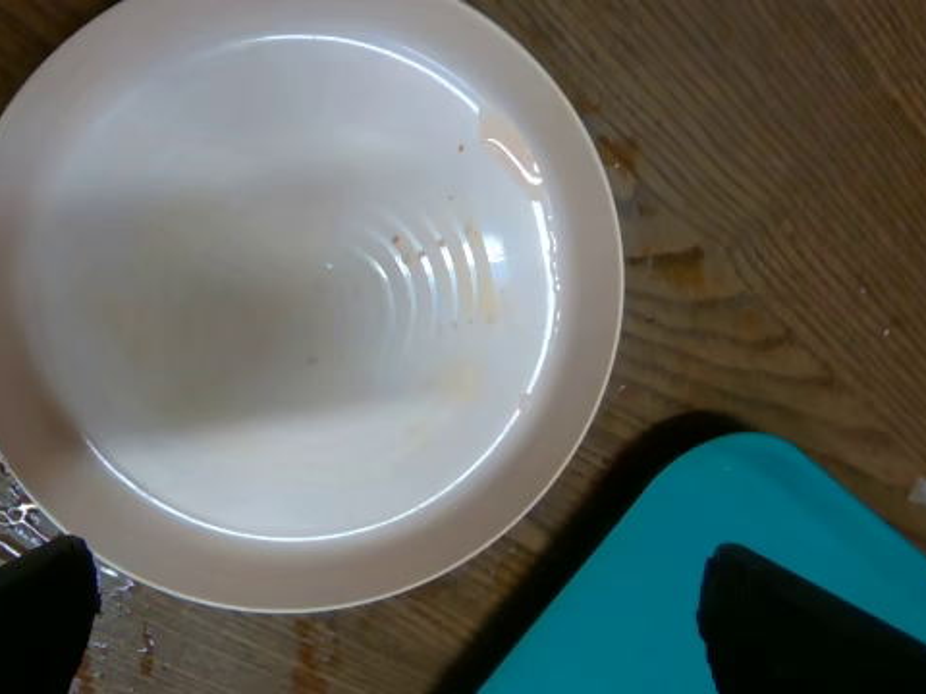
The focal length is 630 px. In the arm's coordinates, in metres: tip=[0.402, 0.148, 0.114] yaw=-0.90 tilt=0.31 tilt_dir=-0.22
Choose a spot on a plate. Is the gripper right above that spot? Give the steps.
Plate: at (290, 251)
Spot straight below the gripper: (311, 365)
Error right in the picture ≈ -0.004 m
Error up in the picture ≈ 0.037 m
Picture right, in the arm's axes = (cos(yaw), sin(yaw)) = (cos(-0.90), sin(-0.90)) = (0.622, -0.783)
Picture up, in the arm's axes = (-sin(yaw), cos(yaw)) = (0.783, 0.622)
Move = error right * picture right + error up * picture up = -0.004 * (0.622, -0.783) + 0.037 * (0.783, 0.622) = (0.026, 0.026) m
Target = tip + move = (0.402, 0.148) + (0.026, 0.026) = (0.428, 0.174) m
Length of the move = sqrt(0.026^2 + 0.026^2) = 0.037 m
Lined up (within 0.02 m)? 0.037 >= 0.02, so no
